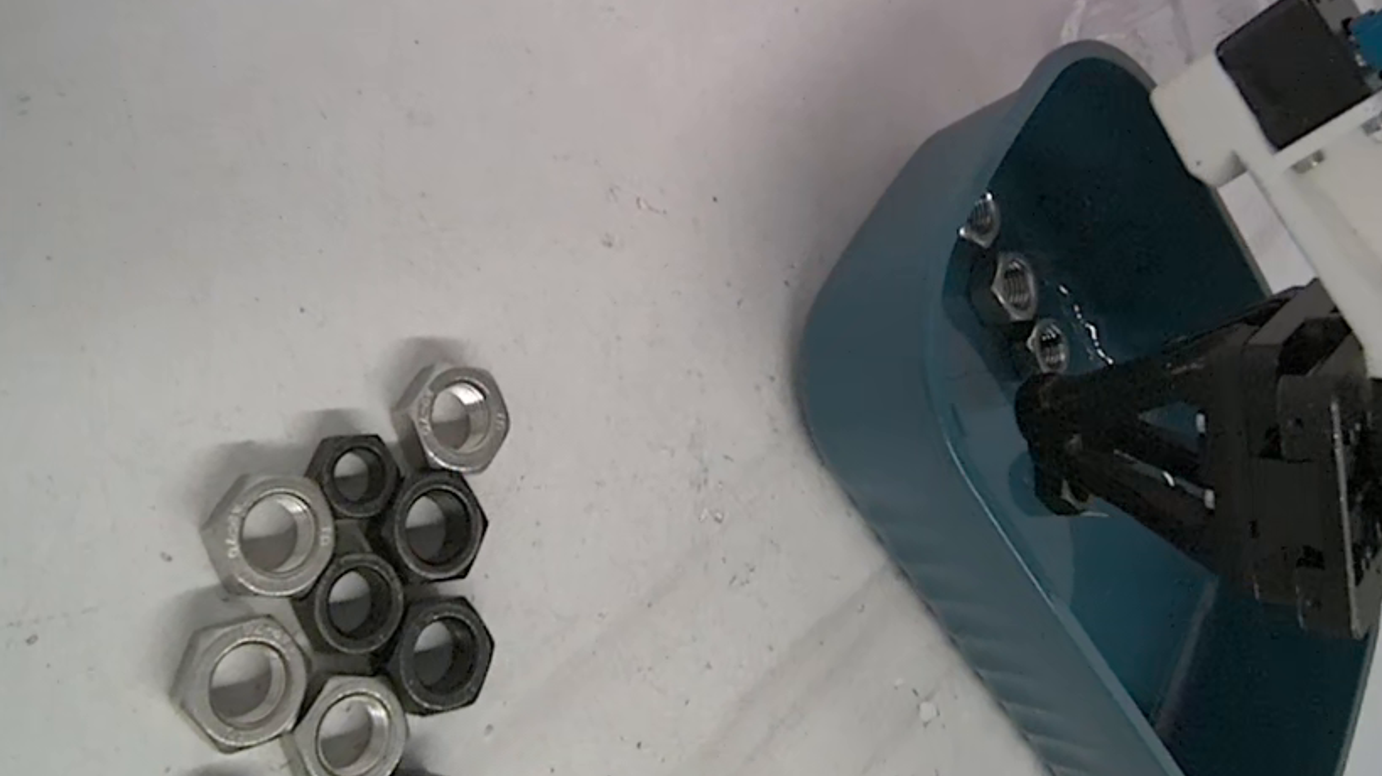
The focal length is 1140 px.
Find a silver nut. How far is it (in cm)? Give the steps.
Position in the image: (274, 557)
Edges: (205, 535), (331, 535)
Size in pixels = 331 - 205 = 126 px
Physical size ≈ 2.6 cm
Distance from the camera = focal length * physical size / size in pixels = 1140 * 2.6 / 126 = 23.5 cm
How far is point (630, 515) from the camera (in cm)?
30.8
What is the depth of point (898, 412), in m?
0.300
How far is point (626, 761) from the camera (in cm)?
29.8
